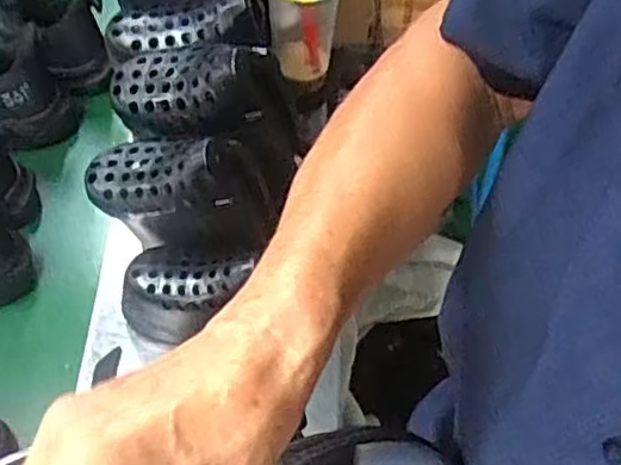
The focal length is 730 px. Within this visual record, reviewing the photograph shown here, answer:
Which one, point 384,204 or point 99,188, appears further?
point 99,188

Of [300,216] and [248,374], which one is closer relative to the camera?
[248,374]

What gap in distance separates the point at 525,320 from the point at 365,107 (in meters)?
0.13

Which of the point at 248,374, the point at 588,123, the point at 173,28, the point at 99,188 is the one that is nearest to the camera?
the point at 248,374

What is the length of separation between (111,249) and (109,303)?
5.2 cm

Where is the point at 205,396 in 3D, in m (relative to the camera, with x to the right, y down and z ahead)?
(-0.039, 0.060, 0.262)

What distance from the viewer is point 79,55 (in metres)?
0.86

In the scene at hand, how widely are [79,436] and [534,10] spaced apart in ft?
0.84

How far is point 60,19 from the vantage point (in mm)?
830

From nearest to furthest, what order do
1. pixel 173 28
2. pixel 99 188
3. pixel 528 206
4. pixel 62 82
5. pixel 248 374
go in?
1. pixel 248 374
2. pixel 528 206
3. pixel 99 188
4. pixel 173 28
5. pixel 62 82

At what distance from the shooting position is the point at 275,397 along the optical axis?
272 mm

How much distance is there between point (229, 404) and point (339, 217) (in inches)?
3.98

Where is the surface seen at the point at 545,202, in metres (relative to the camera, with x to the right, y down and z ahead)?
(0.107, -0.013, 0.344)

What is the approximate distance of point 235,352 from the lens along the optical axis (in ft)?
0.92

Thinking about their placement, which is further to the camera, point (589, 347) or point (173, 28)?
point (173, 28)

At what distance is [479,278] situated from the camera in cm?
41.0

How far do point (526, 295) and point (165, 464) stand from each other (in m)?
0.19

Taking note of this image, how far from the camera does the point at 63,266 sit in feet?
2.50

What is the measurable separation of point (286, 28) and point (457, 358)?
0.52 meters

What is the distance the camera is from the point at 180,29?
690 millimetres

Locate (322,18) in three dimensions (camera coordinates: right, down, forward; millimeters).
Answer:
(12, -230, 838)

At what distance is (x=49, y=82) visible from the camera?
845 mm

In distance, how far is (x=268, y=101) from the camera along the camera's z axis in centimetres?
62.3
